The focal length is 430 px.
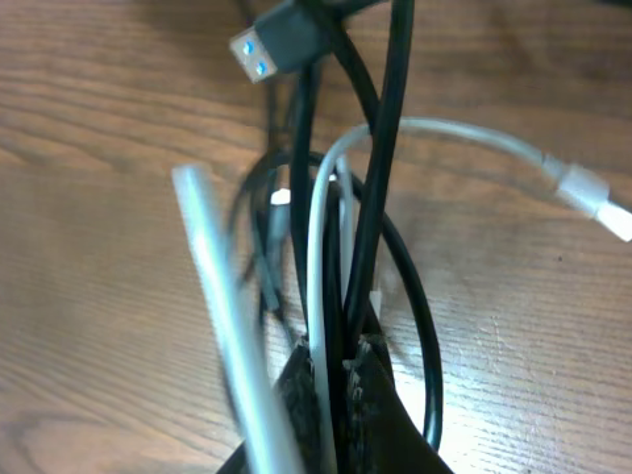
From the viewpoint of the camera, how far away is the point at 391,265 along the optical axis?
0.231 meters

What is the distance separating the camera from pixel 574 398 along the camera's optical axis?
203mm

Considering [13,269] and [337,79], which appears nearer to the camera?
[337,79]

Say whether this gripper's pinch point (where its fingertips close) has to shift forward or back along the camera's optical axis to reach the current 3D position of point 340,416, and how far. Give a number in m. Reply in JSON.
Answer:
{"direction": "back", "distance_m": 0.026}

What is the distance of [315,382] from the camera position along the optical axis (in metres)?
0.081

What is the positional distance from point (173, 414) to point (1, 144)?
24.5 centimetres

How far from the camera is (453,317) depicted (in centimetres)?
22.1

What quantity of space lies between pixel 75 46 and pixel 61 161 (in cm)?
8.1

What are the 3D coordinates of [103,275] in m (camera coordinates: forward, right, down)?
(0.304, -0.150, 0.027)

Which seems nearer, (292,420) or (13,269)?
(292,420)

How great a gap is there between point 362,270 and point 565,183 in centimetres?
15.1

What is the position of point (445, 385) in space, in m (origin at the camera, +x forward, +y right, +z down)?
(0.224, 0.069, 0.078)

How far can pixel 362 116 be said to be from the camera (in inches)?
9.14

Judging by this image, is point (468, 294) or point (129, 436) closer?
point (468, 294)

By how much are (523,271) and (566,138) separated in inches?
2.62

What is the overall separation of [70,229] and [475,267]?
27.8 cm

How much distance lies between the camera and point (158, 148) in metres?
0.282

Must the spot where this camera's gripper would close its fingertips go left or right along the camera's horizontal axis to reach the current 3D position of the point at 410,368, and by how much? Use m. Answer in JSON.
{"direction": "right", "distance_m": 0.049}

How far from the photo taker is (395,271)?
0.755 ft

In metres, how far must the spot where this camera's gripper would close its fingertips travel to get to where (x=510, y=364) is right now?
0.155

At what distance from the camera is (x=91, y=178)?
0.303 m

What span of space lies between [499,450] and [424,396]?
0.045 m

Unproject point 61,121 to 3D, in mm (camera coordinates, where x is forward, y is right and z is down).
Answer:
(311, -184, -83)

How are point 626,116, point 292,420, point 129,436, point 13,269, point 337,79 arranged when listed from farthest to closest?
point 13,269 > point 129,436 > point 337,79 > point 626,116 > point 292,420

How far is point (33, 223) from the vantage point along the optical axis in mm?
326

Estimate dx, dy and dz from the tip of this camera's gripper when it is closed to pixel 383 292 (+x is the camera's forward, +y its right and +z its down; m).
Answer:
(0.139, 0.035, -0.004)

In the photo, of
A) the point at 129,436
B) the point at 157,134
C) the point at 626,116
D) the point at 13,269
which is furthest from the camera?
the point at 13,269
